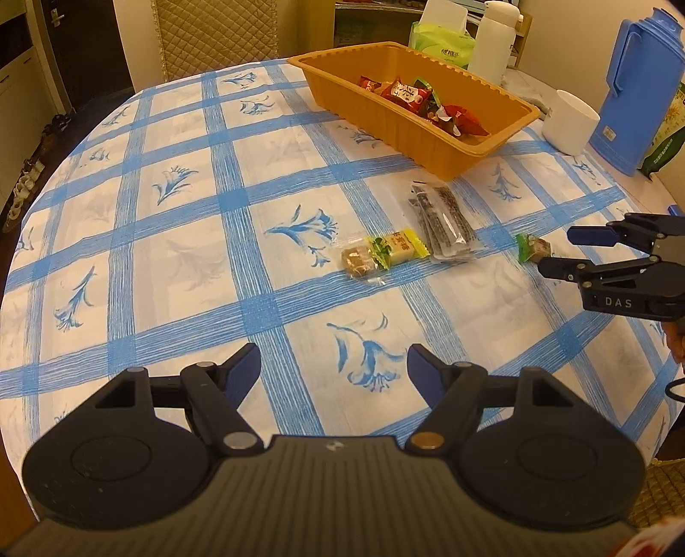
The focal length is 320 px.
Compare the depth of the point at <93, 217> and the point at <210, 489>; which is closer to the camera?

The point at <210, 489>

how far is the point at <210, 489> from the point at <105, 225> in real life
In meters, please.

About 0.320m

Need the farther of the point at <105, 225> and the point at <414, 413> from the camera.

The point at <105, 225>

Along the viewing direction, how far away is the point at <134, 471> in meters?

About 0.043m

